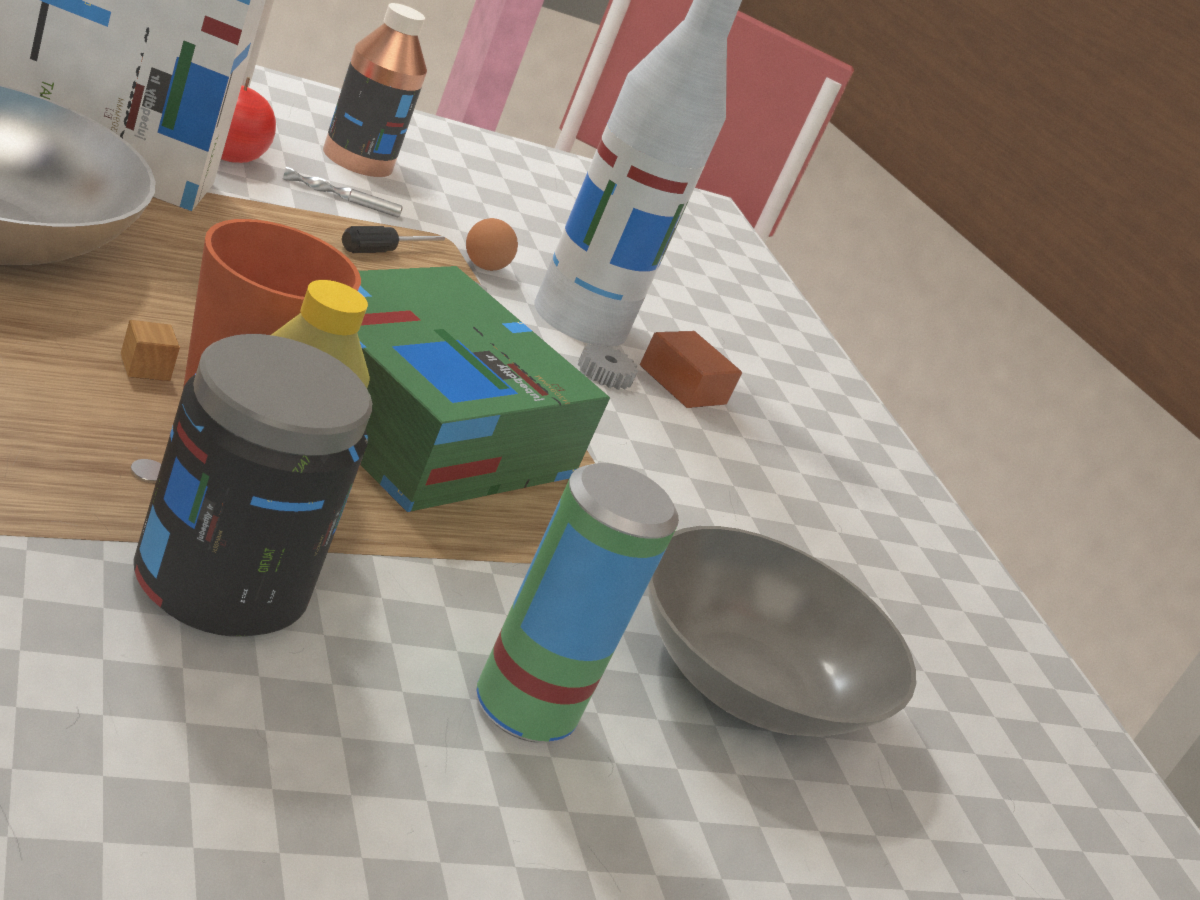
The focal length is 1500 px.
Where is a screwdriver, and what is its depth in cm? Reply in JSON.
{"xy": [377, 239], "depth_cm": 109.2}
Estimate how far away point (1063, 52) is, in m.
4.810
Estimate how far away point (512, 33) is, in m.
3.296
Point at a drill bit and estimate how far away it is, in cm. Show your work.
Location: (346, 193)
Opposite edges: (284, 172), (401, 211)
Apparent size = sqrt((401 - 284)^2 + (211 - 172)^2) = 123 px
Real size ≈ 9.3 cm
Depth = focal length * real size / apparent size = 1500 * 9.3 / 123 = 113.4 cm
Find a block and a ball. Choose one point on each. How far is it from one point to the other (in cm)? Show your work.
Block: pixel (690, 368), depth ≈ 108.2 cm
Ball: pixel (491, 244), depth ≈ 112.9 cm
Offset across the image ≈ 17.5 cm
Depth offset = 112.9 - 108.2 = 4.7 cm
Straight-line distance = sqrt(offset across the image^2 + depth offset^2) = sqrt(17.5^2 + 4.7^2) = 18.1 cm
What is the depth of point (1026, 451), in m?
3.705
